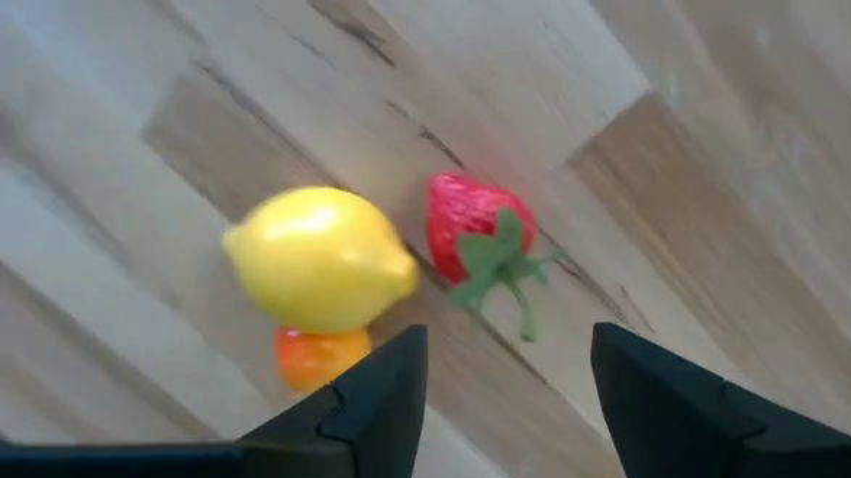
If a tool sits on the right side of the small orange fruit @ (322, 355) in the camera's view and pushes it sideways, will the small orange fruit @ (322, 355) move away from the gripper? Yes.
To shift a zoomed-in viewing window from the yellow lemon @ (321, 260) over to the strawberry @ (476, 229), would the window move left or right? Right.
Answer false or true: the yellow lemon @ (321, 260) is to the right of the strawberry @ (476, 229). False.
